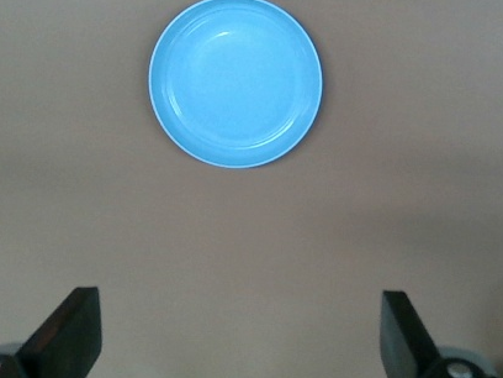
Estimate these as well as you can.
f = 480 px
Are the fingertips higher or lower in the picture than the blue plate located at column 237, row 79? lower
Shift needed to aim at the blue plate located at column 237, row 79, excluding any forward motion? 1.2 in left; 2.7 in up
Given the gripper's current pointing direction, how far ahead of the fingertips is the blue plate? 16.1 in
